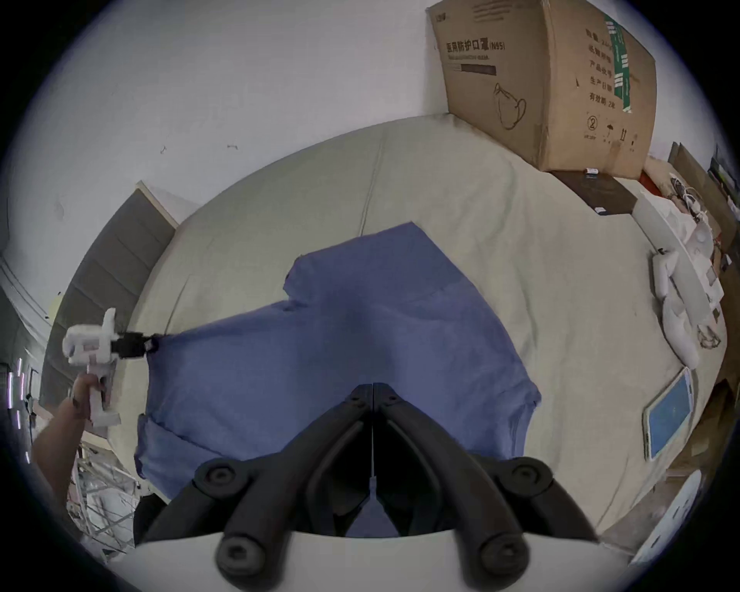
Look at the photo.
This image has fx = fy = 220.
Q1. Give the range difference of pixel column 366, row 271 relative to pixel column 404, row 319.
(A) 1.1 inches (B) 0.4 inches (C) 0.7 inches (D) 1.7 inches
A1. D

Q2. How distant is pixel column 335, row 118 from pixel column 490, row 236?
(A) 31.9 inches (B) 14.7 inches (C) 21.6 inches
A2. A

Q3. How far does pixel column 511, row 433 lie from the point of view of this shot?
(A) 8.4 inches (B) 3.9 inches (C) 5.7 inches
A3. C

Q4. In terms of depth, which comes first from the camera: pixel column 364, row 204 or pixel column 490, row 236?
(A) pixel column 490, row 236 (B) pixel column 364, row 204
A4. A

